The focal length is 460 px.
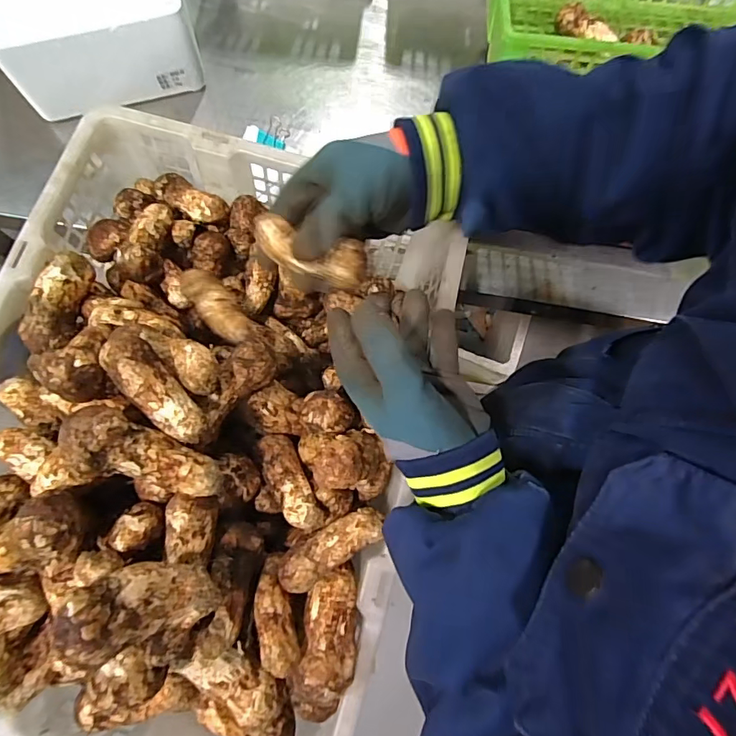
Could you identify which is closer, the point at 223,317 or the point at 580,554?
the point at 580,554

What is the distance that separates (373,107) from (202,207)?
1.134 ft

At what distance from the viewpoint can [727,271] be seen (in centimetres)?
22.1

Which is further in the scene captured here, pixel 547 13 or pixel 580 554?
pixel 547 13

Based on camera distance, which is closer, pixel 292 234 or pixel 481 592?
pixel 481 592

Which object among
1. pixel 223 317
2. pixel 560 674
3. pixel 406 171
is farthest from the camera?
pixel 223 317

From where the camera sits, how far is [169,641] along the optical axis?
0.251m

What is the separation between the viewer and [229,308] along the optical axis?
15.21 inches

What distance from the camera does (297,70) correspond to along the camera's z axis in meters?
0.648

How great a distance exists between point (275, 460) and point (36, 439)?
0.522 ft

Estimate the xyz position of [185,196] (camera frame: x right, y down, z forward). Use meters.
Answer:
(-0.173, -0.162, 0.424)

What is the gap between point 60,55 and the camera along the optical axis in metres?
0.519

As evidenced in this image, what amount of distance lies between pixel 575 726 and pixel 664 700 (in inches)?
1.56

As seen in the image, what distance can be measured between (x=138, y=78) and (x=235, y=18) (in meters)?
0.194

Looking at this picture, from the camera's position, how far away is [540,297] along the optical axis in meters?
0.602

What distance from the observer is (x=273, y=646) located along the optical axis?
29.2 centimetres

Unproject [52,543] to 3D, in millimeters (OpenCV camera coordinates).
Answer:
(-171, 95, 244)

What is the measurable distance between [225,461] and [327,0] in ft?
2.355

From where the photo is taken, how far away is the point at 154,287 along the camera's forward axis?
0.418 meters

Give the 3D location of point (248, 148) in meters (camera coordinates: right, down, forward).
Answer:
(-0.105, -0.192, 0.395)

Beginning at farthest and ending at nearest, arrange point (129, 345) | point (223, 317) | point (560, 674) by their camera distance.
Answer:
1. point (223, 317)
2. point (129, 345)
3. point (560, 674)

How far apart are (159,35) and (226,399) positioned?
19.66 inches

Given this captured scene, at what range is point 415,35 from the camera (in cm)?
68.6
